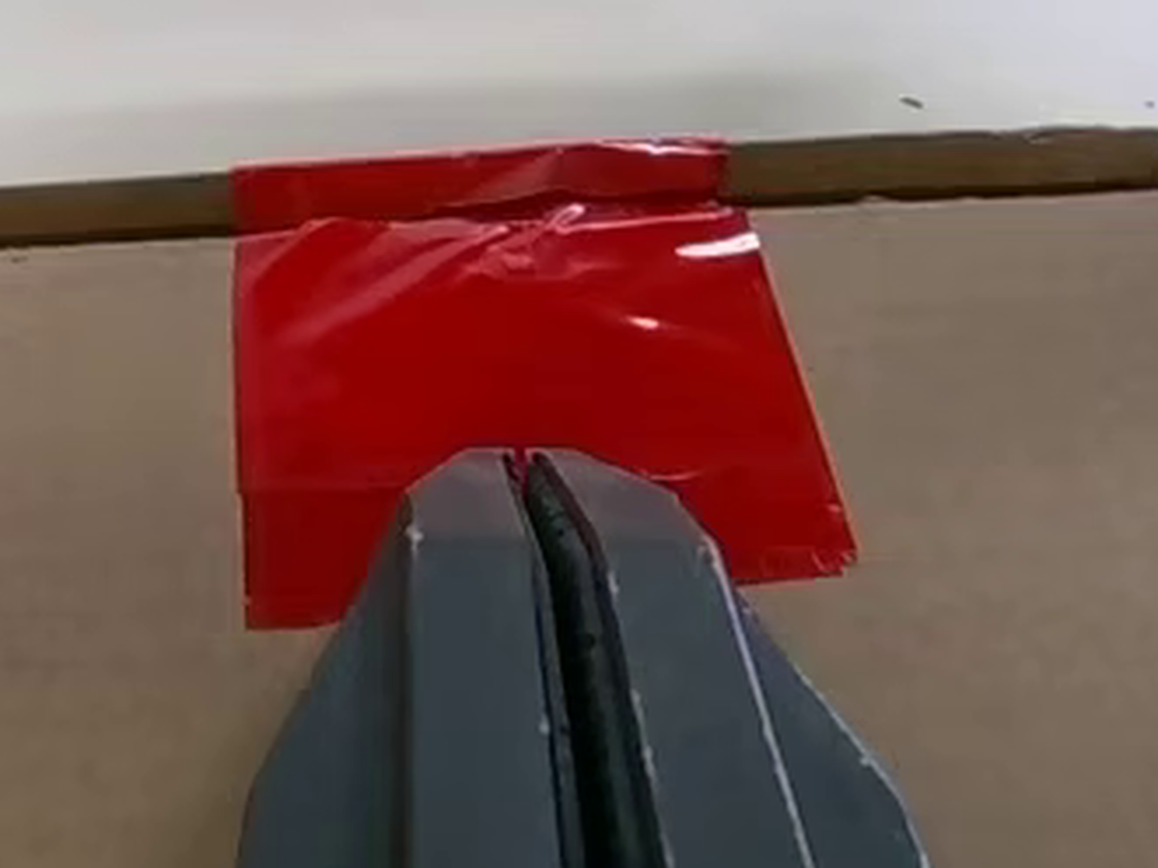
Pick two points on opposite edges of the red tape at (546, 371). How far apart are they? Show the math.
Physical size ~ 4.7 cm
Edge pixels: (236, 402), (793, 348)
Size in pixels = sqrt((793 - 236)**2 + (402 - 348)**2) = 560 px
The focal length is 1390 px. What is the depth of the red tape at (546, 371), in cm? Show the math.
Depth = focal length * physical size / size in pixels = 1390 * 4.7 / 560 = 11.7 cm
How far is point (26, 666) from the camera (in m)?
0.099
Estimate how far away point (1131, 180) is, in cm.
13.6
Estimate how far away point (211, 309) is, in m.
0.117
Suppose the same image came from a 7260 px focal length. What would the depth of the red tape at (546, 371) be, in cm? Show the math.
Depth = focal length * physical size / size in pixels = 7260 * 4.7 / 560 = 60.9 cm
